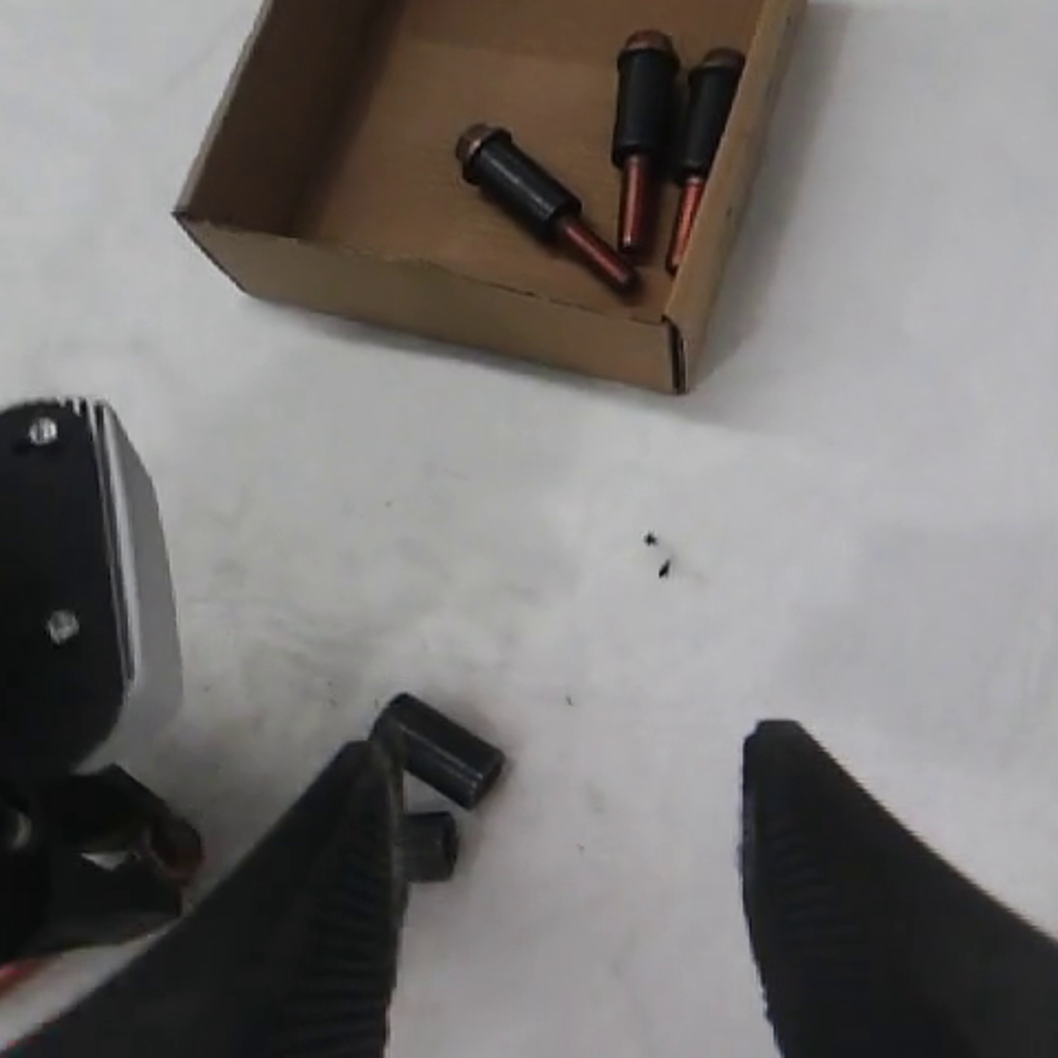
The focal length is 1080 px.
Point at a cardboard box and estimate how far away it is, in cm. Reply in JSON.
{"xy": [325, 197], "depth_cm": 35.9}
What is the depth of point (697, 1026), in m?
0.272
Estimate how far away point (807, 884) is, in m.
0.090
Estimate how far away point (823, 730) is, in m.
0.289
